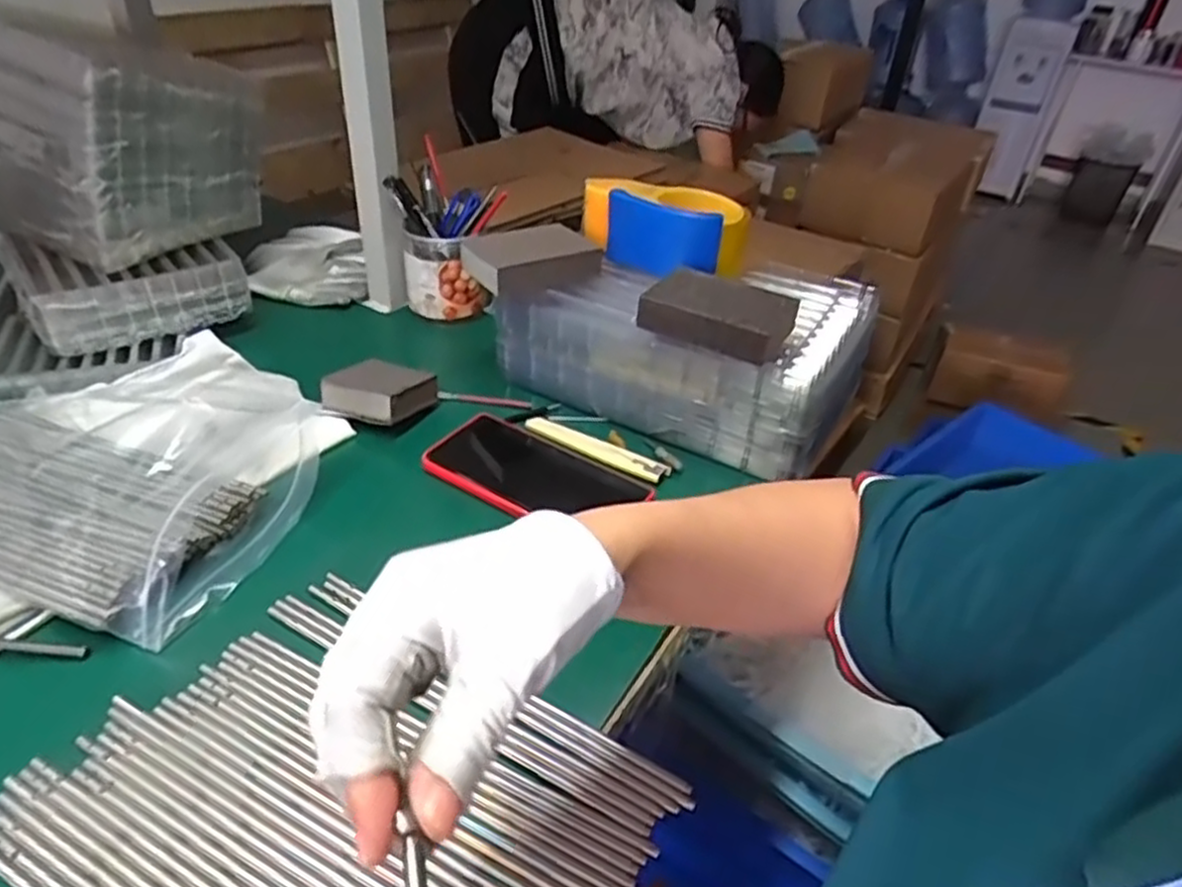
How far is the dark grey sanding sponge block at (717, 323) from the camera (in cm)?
55.3
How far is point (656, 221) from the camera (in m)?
0.631
